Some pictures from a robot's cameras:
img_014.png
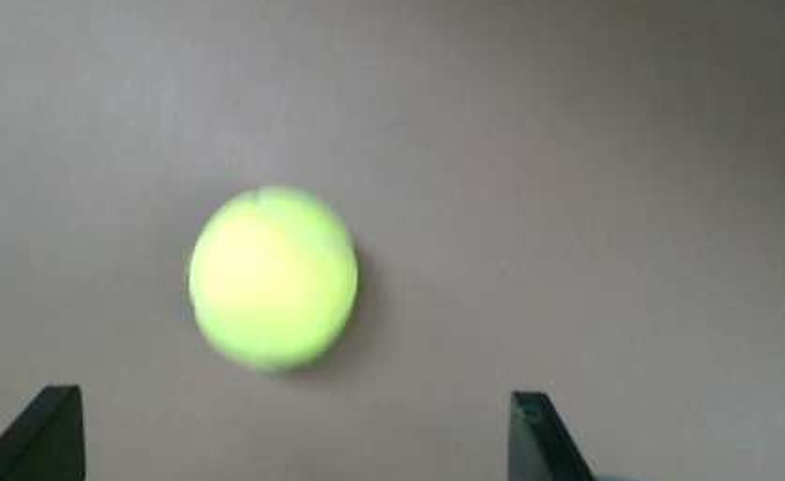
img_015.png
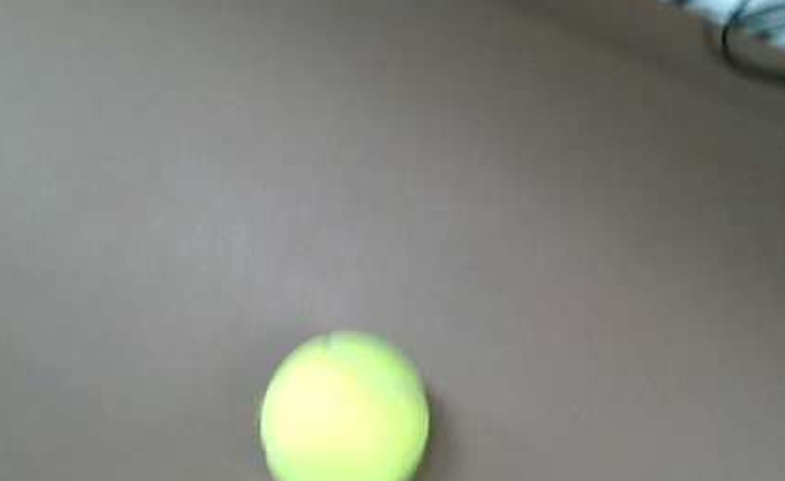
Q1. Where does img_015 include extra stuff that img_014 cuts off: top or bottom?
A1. top

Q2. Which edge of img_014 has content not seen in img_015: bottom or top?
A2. bottom

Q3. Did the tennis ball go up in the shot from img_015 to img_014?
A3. yes

